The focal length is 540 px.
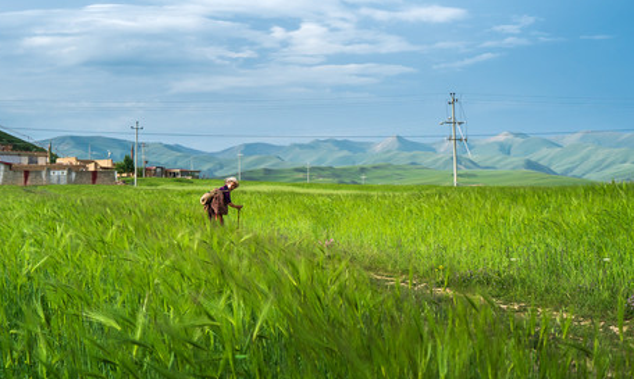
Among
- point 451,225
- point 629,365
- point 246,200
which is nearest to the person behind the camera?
point 629,365

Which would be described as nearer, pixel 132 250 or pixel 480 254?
pixel 132 250

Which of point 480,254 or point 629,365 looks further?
point 480,254

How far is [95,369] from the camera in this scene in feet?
7.72

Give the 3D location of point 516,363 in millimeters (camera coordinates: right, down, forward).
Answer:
(671, 586, 1908)

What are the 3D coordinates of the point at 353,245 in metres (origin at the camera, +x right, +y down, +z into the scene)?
(0.73, 1.11, 11.02)

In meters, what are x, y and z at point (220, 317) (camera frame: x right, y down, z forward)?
(-0.40, 0.53, 2.25)

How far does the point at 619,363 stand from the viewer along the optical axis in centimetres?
187

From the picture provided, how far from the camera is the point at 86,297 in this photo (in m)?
3.00

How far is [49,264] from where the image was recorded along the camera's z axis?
14.9ft

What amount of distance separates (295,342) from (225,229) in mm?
5136

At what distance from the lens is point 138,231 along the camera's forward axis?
6308mm

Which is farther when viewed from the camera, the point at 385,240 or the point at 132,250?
the point at 385,240

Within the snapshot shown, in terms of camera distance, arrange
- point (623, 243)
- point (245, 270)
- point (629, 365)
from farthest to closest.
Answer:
1. point (623, 243)
2. point (245, 270)
3. point (629, 365)

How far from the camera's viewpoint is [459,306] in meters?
2.25

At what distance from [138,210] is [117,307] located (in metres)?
7.20

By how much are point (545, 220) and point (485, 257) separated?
2.03m

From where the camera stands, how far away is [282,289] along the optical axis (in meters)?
2.80

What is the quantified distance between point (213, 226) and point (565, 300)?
444cm

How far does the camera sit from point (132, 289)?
3376 mm

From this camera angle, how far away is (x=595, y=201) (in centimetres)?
1132

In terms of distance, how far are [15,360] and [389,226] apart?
384 inches

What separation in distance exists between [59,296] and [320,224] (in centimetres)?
1114
